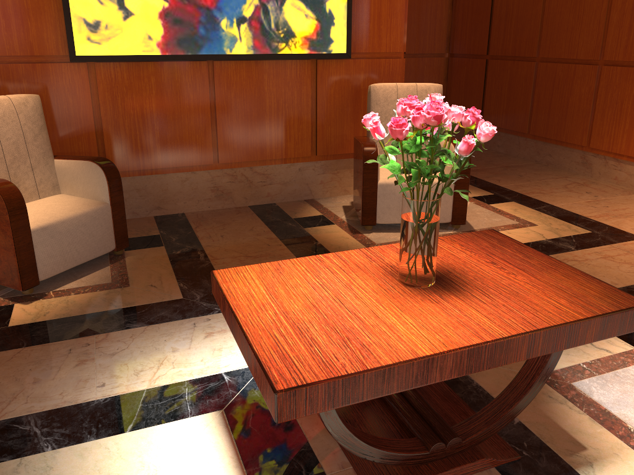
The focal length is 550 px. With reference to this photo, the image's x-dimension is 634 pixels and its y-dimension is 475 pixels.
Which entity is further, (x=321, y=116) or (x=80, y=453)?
(x=321, y=116)

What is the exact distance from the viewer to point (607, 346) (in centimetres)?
239

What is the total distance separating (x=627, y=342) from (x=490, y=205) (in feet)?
6.90

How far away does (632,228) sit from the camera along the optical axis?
3.88 metres

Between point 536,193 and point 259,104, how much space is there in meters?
2.51

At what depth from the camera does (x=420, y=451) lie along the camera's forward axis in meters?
1.66

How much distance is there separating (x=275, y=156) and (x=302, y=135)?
0.27 meters

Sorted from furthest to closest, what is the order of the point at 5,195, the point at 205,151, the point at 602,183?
1. the point at 602,183
2. the point at 205,151
3. the point at 5,195

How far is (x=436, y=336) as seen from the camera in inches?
56.7

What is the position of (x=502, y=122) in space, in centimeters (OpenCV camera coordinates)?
(213, -107, 631)

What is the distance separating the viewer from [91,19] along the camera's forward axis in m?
3.52

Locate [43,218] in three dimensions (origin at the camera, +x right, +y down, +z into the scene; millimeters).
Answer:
(-1448, 16, 2907)

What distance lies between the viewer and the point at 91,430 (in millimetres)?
1880

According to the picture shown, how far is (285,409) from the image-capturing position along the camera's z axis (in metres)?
1.23

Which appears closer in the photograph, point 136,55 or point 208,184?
point 136,55

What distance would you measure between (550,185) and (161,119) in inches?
135

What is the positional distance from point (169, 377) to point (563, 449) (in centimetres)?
145

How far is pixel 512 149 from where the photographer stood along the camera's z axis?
6.29 metres

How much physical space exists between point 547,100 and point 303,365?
519cm

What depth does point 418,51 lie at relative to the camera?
693cm

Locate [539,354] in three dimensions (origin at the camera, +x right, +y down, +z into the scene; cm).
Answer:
(61, 38, 150)

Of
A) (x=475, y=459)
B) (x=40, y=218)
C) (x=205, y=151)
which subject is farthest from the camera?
(x=205, y=151)
